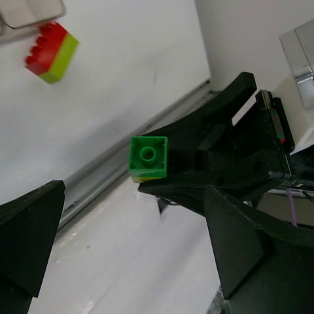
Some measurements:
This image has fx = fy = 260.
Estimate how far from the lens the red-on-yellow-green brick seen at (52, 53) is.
12.6 inches
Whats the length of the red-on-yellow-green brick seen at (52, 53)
2.7 inches
